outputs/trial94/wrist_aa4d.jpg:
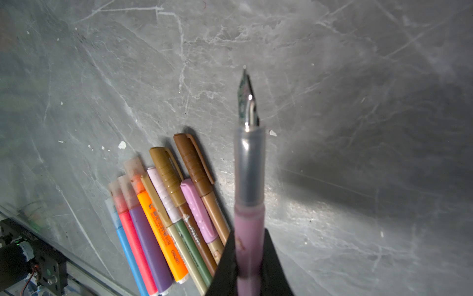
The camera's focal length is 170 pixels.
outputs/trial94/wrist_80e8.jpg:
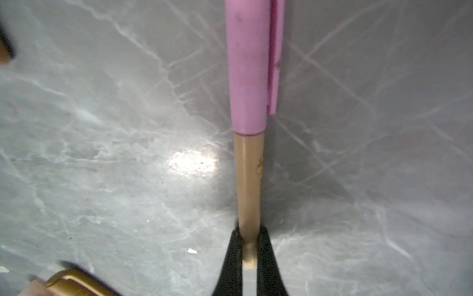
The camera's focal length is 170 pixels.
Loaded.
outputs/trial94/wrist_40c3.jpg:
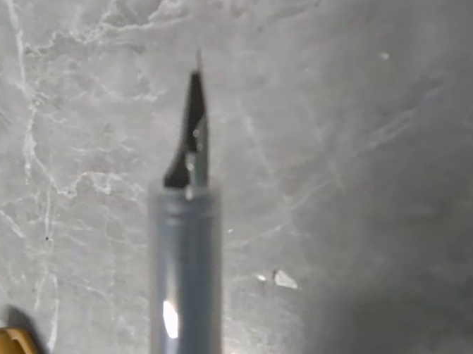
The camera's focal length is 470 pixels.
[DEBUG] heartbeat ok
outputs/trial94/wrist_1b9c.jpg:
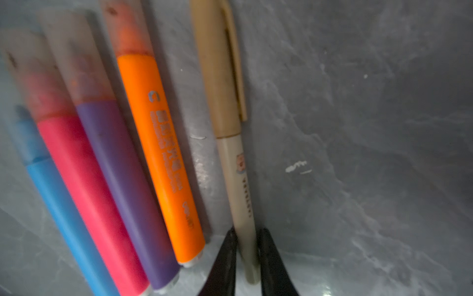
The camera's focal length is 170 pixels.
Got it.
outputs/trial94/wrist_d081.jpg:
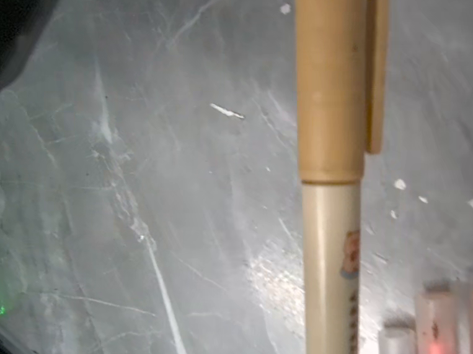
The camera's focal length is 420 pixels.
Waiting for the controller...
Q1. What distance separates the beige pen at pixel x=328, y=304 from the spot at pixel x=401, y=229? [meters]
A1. ~0.104 meters.

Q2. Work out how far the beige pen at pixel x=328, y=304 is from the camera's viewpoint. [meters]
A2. ~0.074 meters.

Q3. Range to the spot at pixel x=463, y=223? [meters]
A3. ~0.152 meters.

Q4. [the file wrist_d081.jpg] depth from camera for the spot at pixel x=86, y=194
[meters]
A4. ~0.254 meters.

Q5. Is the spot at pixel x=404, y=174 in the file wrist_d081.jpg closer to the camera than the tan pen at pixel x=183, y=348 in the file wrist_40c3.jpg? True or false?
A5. False.

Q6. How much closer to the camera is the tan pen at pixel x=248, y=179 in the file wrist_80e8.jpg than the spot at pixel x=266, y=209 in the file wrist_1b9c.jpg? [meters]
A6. 0.023 meters.

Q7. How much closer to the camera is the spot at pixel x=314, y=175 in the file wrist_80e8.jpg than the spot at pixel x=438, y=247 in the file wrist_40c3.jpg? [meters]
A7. 0.029 meters.

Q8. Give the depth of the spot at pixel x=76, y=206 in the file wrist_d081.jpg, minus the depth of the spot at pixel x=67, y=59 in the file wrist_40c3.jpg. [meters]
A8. 0.111 meters.

